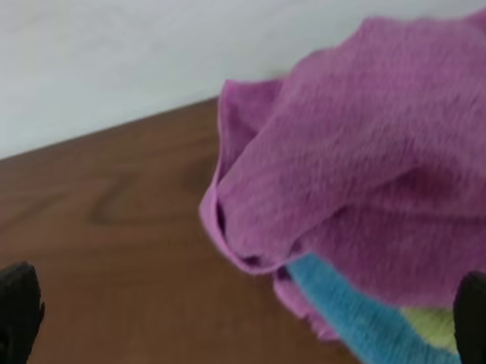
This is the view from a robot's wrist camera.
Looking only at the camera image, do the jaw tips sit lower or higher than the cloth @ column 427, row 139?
lower
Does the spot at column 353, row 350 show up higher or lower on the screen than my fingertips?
lower
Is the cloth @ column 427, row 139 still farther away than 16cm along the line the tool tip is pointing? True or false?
false
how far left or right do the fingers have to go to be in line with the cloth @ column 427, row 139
3.0in right
